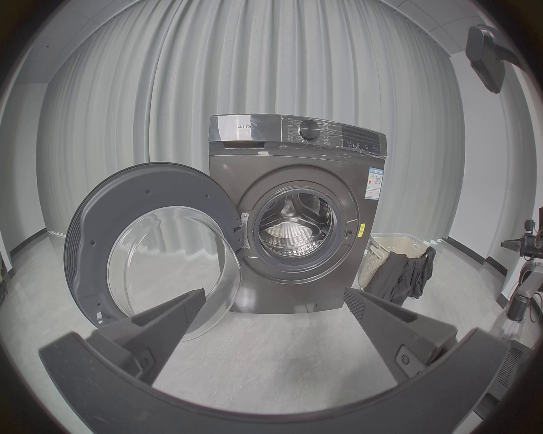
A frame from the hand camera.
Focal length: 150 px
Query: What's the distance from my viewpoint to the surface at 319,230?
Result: 72.6 cm
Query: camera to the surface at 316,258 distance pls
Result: 55.9 cm
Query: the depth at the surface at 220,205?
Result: 36.3 cm
